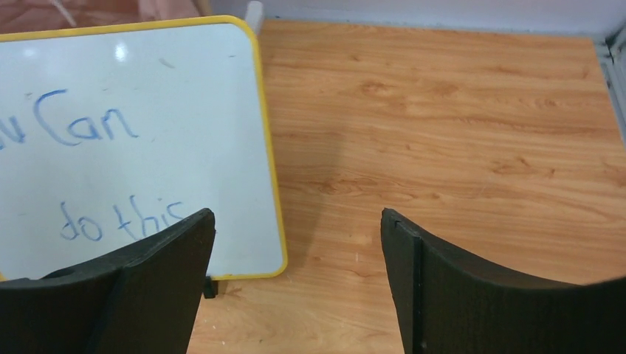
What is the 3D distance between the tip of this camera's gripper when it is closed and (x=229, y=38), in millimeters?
181

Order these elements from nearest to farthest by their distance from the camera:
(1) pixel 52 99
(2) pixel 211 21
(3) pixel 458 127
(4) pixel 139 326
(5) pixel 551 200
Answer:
(4) pixel 139 326 < (2) pixel 211 21 < (1) pixel 52 99 < (5) pixel 551 200 < (3) pixel 458 127

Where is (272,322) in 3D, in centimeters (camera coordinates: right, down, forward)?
(-4.5, 17.5, 37.5)

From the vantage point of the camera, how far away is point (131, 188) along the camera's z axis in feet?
1.057

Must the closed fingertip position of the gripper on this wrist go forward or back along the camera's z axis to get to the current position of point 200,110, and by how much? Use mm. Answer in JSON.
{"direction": "forward", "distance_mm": 137}

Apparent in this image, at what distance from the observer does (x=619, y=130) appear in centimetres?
46.3

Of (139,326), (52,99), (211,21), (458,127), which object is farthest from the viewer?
(458,127)

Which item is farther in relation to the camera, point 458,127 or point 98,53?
point 458,127

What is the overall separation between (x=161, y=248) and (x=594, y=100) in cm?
63.6

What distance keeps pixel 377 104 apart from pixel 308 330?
34.5 cm

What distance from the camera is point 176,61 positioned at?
0.267 meters

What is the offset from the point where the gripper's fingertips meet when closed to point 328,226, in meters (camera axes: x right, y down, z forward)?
(0.031, 0.049, 0.274)

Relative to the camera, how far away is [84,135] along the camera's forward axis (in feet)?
0.974

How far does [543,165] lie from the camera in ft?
1.450

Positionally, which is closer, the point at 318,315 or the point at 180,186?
the point at 180,186

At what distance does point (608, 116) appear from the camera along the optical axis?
0.471m

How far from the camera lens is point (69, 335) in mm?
62

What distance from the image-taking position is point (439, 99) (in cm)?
50.6

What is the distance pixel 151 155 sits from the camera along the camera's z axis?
1.004ft

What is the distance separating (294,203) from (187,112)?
20.4 cm

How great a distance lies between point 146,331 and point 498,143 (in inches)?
19.81

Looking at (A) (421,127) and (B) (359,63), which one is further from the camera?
(B) (359,63)

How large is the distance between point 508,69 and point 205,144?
505 mm

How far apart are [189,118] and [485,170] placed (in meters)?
0.392

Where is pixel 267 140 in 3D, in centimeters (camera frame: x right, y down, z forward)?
(-4.0, -3.3, 29.8)

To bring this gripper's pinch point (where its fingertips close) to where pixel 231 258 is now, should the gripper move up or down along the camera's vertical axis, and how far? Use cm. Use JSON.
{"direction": "down", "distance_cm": 7.6}

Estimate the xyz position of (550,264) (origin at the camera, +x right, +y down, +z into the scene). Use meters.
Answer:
(0.294, 0.109, 0.383)
